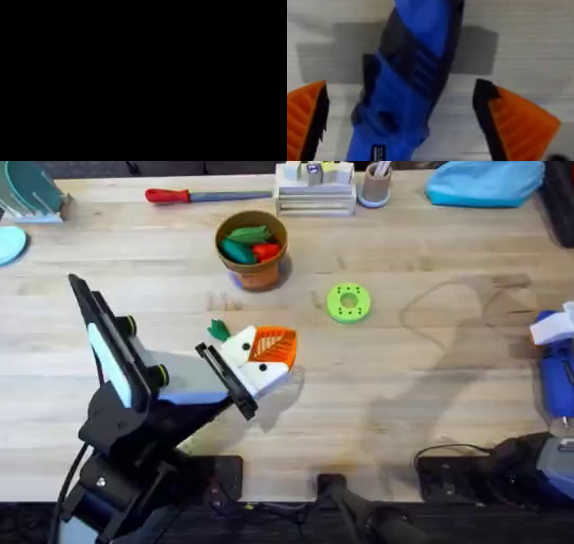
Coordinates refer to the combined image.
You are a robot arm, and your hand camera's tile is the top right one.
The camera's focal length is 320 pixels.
Please report the distance between the lens and the spot at (547, 93). -> It's roughly 25.4 cm from the lens.
Please tell me the depth of the blue electric screwdriver @ (407, 66) as seen from the camera. -> Close to 18.6 cm.
Checking: how far is the spot at (474, 65) from my camera right now? -> Depth: 23.3 cm.
Verify: the spot at (529, 150) has smaller depth from the camera than the spot at (410, 111). -> Yes.
Depth to the spot at (334, 23), please. -> I'd estimate 20.5 cm.
What is the distance between the camera and the spot at (345, 52)? -> Somewhere near 21.7 cm.
